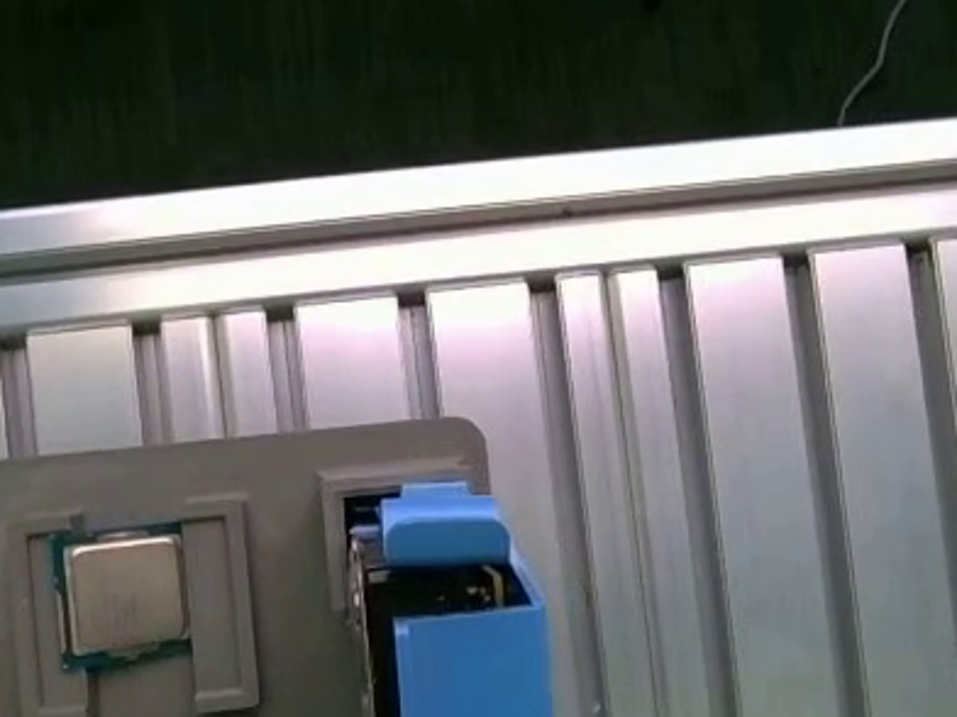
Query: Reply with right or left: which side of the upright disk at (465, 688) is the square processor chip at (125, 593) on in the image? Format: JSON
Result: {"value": "left"}
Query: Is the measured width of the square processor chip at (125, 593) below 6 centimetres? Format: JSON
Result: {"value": true}
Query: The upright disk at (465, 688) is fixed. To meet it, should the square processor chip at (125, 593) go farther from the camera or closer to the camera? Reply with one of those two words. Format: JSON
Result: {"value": "closer"}
